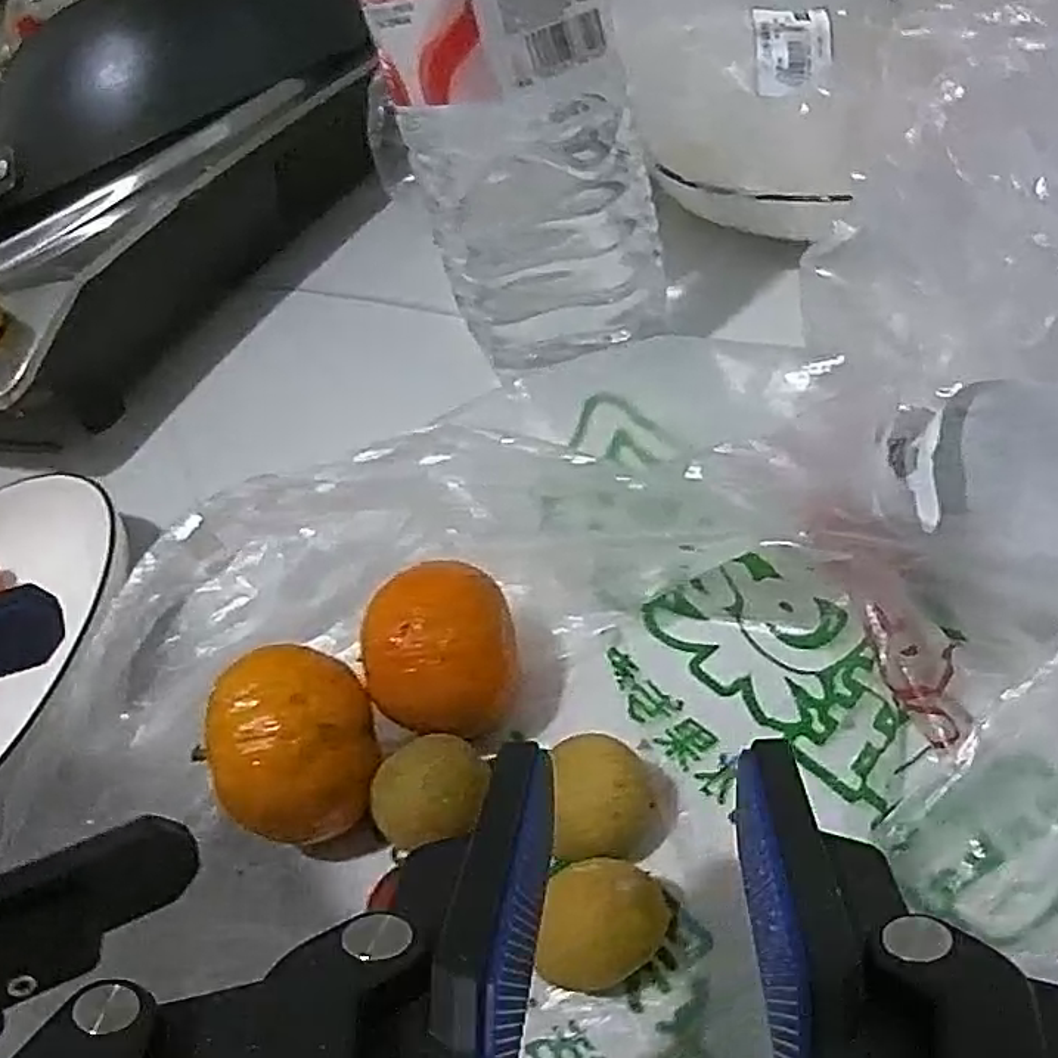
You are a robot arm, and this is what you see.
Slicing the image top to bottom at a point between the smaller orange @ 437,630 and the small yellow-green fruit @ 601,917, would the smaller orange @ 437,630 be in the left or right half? left
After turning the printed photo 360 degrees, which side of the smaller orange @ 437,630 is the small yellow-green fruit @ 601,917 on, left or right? right
